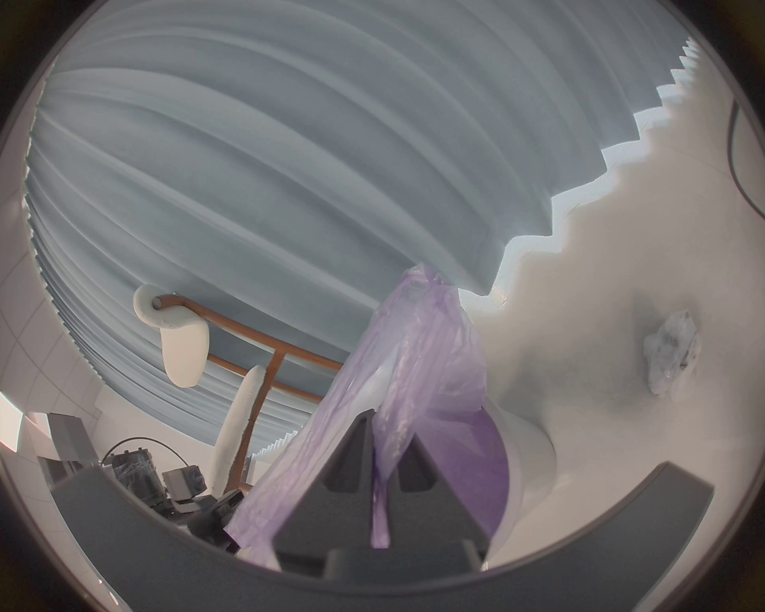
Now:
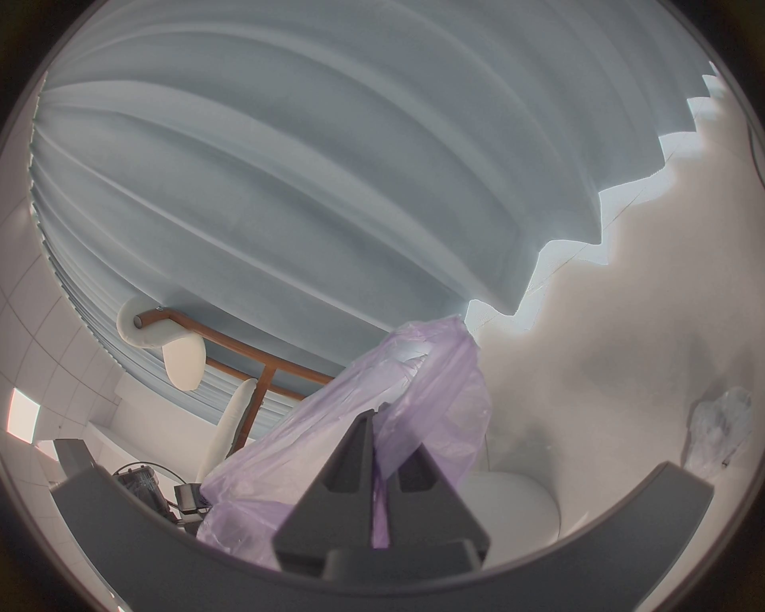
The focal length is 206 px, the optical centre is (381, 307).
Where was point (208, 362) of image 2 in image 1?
[209, 357]
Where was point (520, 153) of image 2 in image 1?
[487, 171]
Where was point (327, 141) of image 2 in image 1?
[350, 158]
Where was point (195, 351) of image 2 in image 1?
[199, 343]
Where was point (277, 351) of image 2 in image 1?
[285, 337]
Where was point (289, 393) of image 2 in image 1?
[290, 389]
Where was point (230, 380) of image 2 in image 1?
[227, 379]
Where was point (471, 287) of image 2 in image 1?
[453, 275]
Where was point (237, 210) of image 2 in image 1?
[265, 207]
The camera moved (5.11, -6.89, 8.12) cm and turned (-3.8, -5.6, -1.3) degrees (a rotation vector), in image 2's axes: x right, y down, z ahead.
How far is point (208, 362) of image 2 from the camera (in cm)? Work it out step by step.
In image 1: (209, 357)
Lens distortion: too large to triangulate
Depth ≈ 58.4 cm
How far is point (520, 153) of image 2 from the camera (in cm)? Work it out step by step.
In image 1: (487, 171)
Lens distortion: too large to triangulate
Depth ≈ 21.8 cm
